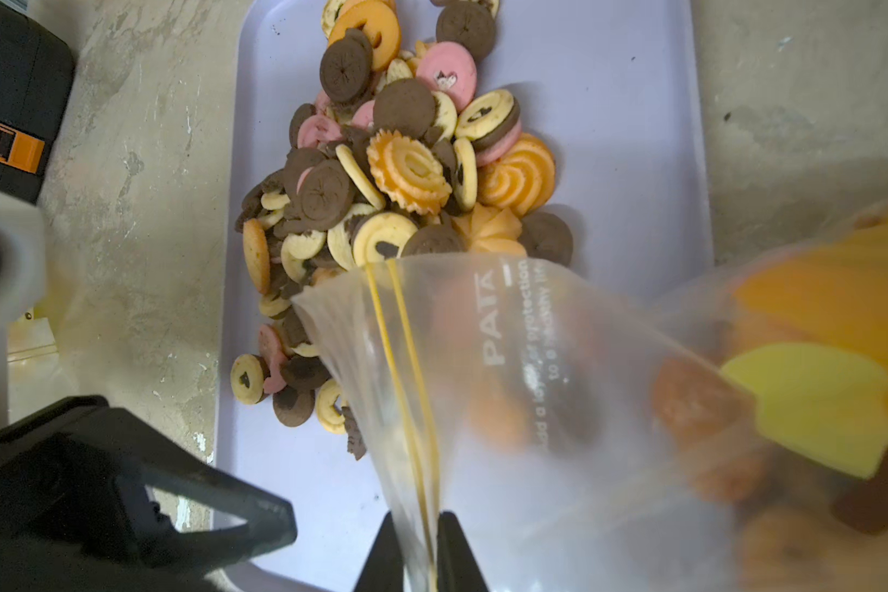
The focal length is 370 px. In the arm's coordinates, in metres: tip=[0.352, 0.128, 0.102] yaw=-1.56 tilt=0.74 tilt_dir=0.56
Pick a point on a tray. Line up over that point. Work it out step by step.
Tray: pixel (594, 62)
Spot straight below the gripper: (418, 534)
Gap right in the picture ~ 0.051 m
Gap up in the picture ~ 0.175 m
Picture right, in the arm's axes = (cos(yaw), sin(yaw)) = (cos(-1.56), sin(-1.56)) = (0.011, -1.000)
Picture up, in the arm's axes = (-sin(yaw), cos(yaw)) = (1.000, 0.011)
Move = gap right * picture right + gap up * picture up = 0.051 * (0.011, -1.000) + 0.175 * (1.000, 0.011) = (0.176, -0.049) m
Goal = tip + move = (0.352, 0.128) + (0.176, -0.049) = (0.528, 0.079) m
Distance to move = sqrt(0.176**2 + (-0.049)**2) = 0.183 m
Lined up to begin with (within 0.02 m)? 0.183 >= 0.02, so no
